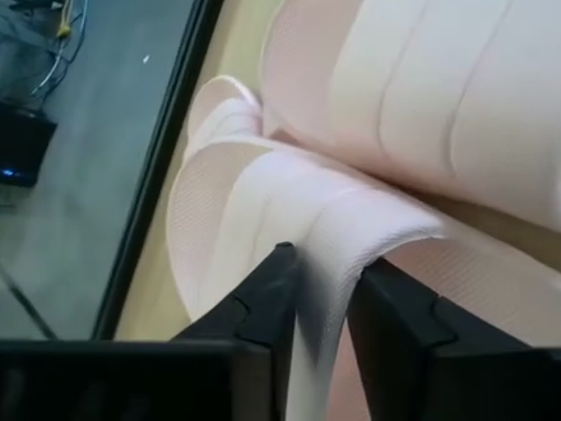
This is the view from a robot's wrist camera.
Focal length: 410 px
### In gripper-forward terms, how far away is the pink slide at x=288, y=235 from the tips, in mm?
8 millimeters.

